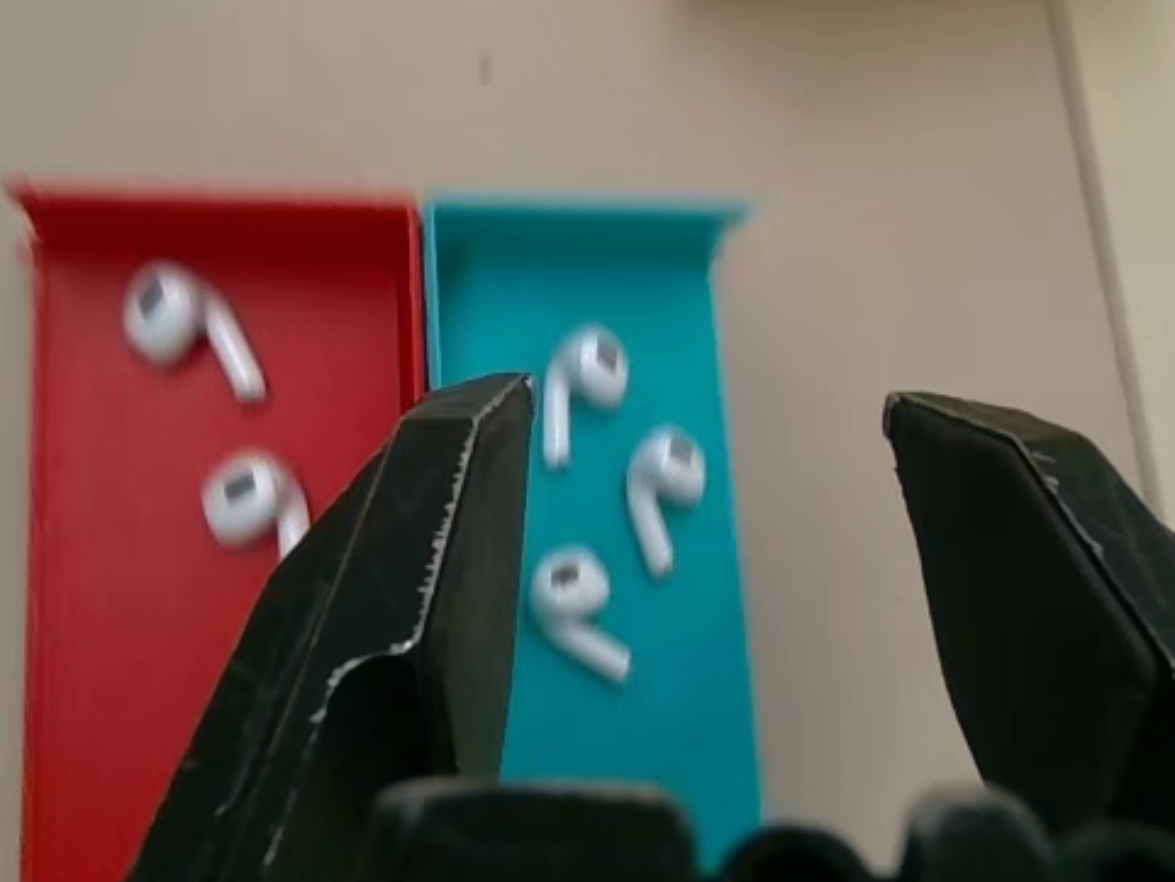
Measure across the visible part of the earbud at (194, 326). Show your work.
True size: about 2.6 cm
Edge pixels: (127, 298), (249, 349)
Size in the image = sqrt((249 - 127)^2 + (349 - 298)^2) = 132 px
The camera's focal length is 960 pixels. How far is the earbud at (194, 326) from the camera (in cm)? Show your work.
Depth = focal length * true size / size in the image = 960 * 2.6 / 132 = 18.9 cm
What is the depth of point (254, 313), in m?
0.202
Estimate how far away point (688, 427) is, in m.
0.227
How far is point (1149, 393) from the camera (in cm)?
29.0
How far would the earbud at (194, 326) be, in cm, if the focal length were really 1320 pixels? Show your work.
Depth = focal length * true size / size in the image = 1320 * 2.6 / 132 = 26.0 cm
